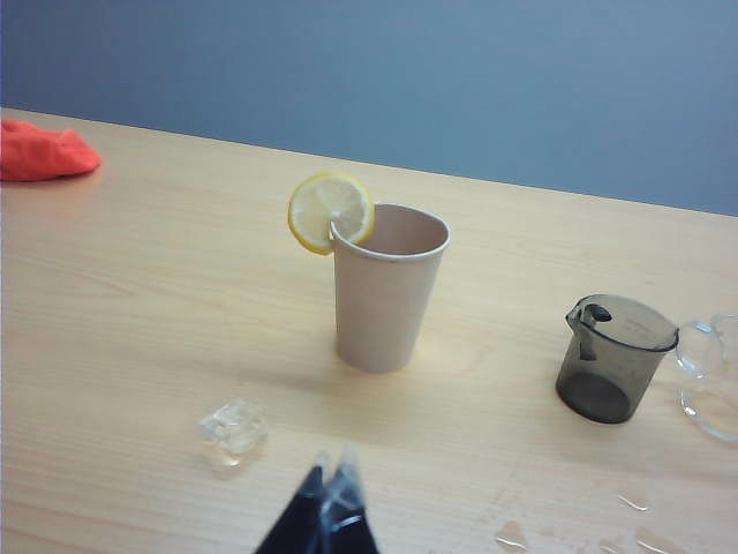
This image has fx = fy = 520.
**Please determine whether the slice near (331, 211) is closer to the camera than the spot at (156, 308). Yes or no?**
yes

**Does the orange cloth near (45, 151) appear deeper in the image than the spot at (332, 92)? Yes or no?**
no

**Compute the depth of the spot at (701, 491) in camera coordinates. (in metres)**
0.289 m

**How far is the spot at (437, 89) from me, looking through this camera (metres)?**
0.654 m

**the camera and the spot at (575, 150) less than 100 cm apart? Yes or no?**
yes

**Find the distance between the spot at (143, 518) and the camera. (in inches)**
9.4 in

